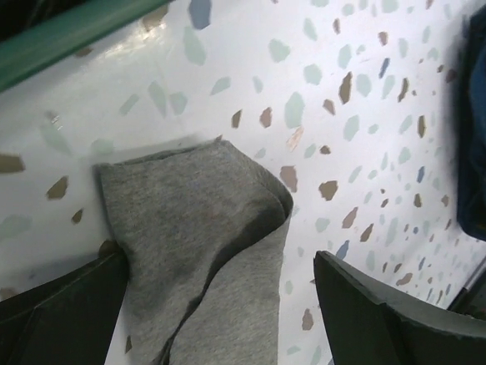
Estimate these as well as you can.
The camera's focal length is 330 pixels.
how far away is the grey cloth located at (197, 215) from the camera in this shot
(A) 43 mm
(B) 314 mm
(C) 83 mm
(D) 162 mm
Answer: D
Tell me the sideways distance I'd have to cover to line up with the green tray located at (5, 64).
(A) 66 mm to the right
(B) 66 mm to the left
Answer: B
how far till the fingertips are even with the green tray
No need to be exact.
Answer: 21 mm
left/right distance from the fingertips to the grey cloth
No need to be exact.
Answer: 11 mm to the left
